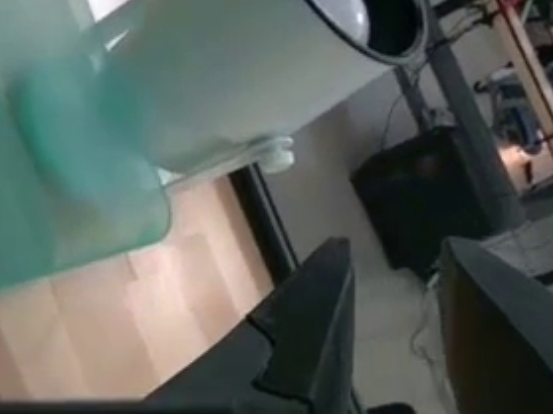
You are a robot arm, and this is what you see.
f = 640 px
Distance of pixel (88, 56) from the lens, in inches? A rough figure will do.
Roughly 13 inches.
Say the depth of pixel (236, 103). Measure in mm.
I'd estimate 305 millimetres.
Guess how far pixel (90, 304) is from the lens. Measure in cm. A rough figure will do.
Pixel (90, 304) sits about 35 centimetres away.
